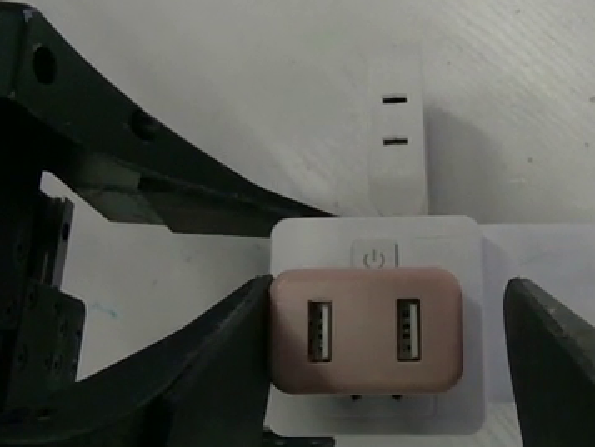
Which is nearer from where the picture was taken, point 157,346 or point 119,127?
point 157,346

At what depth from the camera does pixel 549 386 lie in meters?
0.103

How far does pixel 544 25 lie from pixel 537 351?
159 millimetres

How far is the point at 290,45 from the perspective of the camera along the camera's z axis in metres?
0.282

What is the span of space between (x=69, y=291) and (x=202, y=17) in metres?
0.145

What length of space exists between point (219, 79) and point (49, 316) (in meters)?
0.148

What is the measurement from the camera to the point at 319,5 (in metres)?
0.276

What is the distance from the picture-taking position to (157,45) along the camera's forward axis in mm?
317

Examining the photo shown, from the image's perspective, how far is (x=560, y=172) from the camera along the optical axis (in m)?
0.223

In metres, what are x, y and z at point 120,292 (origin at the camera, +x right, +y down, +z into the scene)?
(-0.080, 0.032, 0.319)

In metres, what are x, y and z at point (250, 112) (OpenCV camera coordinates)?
(-0.019, -0.048, 0.289)

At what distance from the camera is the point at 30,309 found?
6.82 inches

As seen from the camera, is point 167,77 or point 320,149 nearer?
point 320,149

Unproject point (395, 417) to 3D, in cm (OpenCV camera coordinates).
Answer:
(2.4, 4.8, 16.0)

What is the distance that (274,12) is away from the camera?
11.29 inches

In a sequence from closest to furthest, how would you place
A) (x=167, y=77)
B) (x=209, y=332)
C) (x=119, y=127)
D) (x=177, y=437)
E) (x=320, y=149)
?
(x=177, y=437)
(x=209, y=332)
(x=119, y=127)
(x=320, y=149)
(x=167, y=77)

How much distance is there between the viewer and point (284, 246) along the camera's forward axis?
182mm

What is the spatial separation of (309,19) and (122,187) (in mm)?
133

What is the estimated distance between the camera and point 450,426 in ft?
0.510

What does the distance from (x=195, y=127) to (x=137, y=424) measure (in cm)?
23.8

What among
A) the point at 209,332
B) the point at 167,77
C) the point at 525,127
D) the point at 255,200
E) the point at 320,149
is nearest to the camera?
the point at 209,332

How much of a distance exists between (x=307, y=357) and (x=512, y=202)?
13.0 centimetres

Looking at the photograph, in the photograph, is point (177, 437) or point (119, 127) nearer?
point (177, 437)
